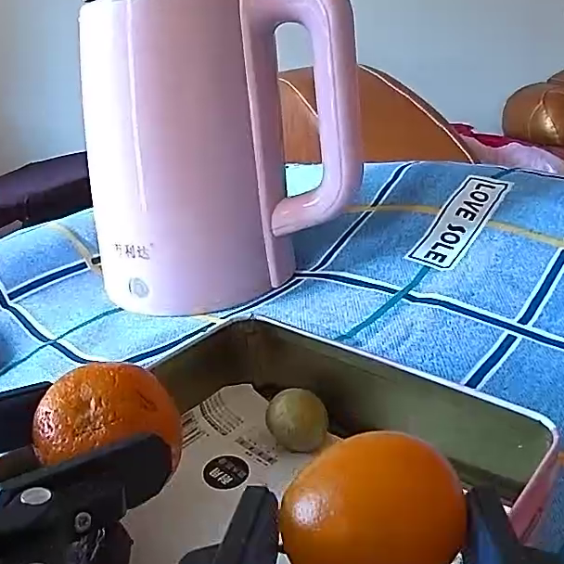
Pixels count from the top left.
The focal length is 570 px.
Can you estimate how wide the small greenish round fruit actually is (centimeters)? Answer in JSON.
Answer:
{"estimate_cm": 2.6}
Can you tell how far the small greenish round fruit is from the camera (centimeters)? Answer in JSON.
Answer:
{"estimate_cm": 22.8}
